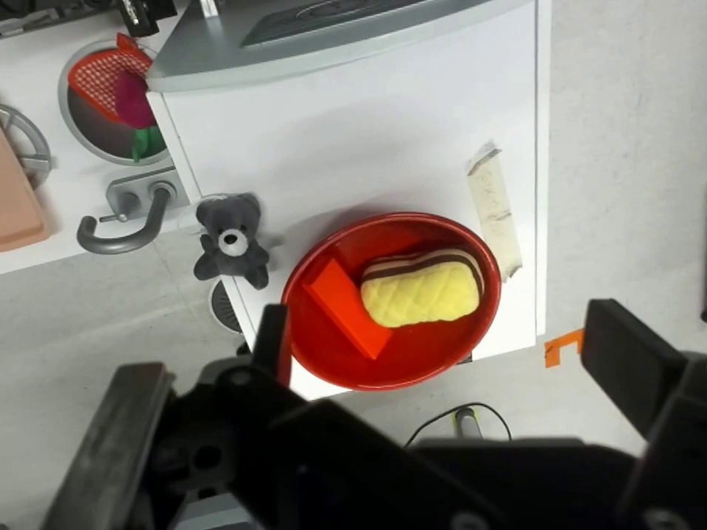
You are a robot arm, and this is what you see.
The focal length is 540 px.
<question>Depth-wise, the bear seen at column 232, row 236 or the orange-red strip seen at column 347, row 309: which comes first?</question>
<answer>bear</answer>
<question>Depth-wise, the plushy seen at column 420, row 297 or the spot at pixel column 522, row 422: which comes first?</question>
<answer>plushy seen at column 420, row 297</answer>
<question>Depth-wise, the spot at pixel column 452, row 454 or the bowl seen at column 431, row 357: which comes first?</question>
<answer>spot at pixel column 452, row 454</answer>
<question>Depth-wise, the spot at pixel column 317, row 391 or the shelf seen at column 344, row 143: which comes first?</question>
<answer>shelf seen at column 344, row 143</answer>
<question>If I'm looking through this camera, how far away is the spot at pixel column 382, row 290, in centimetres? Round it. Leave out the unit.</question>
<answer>39</answer>
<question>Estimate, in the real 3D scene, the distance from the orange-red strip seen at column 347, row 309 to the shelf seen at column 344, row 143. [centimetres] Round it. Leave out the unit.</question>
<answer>12</answer>
